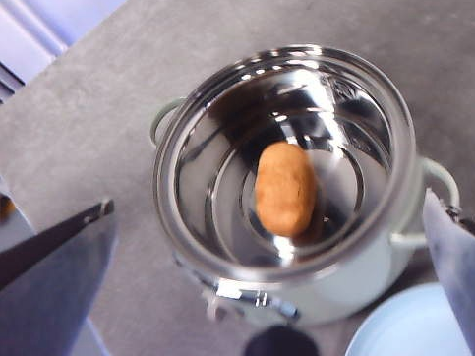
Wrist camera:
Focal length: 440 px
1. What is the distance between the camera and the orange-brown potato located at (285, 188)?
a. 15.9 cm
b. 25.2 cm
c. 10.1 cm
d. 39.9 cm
d. 39.9 cm
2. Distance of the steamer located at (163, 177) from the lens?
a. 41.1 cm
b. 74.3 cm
a. 41.1 cm
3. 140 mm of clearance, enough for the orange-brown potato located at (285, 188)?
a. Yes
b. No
a. Yes
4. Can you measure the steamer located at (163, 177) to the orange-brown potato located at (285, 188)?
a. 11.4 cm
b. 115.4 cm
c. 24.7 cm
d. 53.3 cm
a. 11.4 cm
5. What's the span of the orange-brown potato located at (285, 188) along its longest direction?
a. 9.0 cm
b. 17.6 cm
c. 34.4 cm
a. 9.0 cm
